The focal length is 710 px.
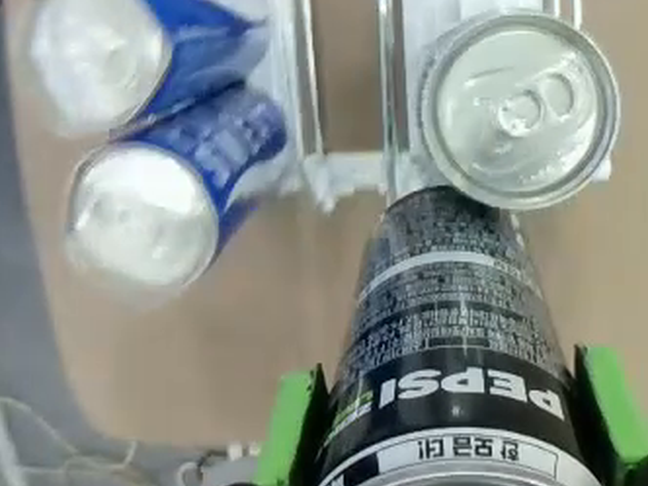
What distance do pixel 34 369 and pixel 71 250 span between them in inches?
56.94

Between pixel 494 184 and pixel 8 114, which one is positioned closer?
pixel 494 184

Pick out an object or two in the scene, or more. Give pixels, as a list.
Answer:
- can (451, 375)

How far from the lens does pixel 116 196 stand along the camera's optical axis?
8.48 inches

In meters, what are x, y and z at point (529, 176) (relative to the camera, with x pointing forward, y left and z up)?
(0.222, -0.066, 0.021)

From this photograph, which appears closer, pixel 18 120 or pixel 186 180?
pixel 186 180

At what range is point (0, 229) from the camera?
1423 millimetres

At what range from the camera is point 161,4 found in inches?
7.96

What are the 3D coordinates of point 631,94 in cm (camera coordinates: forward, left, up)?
(31.3, -14.7, 7.0)

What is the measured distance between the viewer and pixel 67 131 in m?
0.211

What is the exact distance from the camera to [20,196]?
1.393 metres

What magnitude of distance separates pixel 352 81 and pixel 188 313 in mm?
158

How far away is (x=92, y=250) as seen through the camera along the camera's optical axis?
0.223m

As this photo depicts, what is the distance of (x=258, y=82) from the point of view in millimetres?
330

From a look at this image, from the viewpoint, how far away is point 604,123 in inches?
8.42

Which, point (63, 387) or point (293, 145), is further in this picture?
point (63, 387)

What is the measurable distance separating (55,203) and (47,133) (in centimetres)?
3.9

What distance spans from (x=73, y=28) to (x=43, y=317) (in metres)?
1.397
